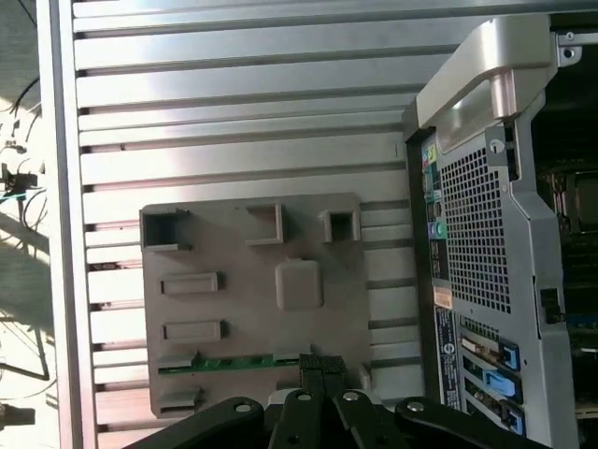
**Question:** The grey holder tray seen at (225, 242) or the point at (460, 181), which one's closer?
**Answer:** point at (460, 181)

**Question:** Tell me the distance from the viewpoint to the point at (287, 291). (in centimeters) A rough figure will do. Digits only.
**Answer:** 23

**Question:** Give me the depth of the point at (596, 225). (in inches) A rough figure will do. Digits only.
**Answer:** 14

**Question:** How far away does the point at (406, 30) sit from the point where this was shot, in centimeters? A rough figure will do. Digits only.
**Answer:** 38

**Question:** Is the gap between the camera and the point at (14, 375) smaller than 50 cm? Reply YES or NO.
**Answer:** NO

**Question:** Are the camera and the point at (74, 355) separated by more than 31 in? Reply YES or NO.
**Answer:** NO

